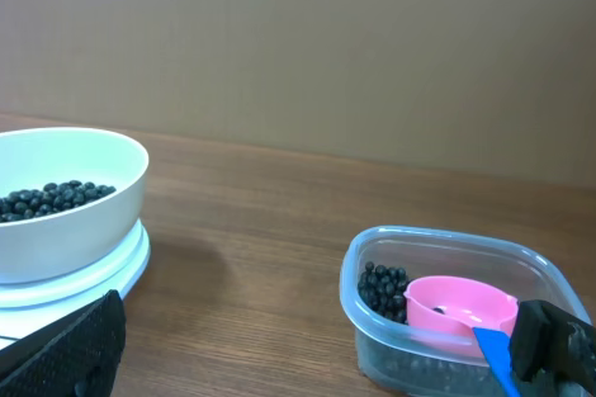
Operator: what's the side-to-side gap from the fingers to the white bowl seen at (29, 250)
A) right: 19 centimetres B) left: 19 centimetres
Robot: B
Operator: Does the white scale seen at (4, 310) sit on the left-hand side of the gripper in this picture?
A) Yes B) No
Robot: A
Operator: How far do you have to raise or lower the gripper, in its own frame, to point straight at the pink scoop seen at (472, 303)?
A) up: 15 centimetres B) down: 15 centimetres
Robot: B
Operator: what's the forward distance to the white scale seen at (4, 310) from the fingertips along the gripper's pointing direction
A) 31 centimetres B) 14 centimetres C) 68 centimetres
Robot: B
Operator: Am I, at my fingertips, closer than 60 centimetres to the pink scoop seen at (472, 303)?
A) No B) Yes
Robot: B
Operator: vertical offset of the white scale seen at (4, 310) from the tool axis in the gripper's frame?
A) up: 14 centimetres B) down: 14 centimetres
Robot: B
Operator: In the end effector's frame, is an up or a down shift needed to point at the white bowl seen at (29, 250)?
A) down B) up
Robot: A
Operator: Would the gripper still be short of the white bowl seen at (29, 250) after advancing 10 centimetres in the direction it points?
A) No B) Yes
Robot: B
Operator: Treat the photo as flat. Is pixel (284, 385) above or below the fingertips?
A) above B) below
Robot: B
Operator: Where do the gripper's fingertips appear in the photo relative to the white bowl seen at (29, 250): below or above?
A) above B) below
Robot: B
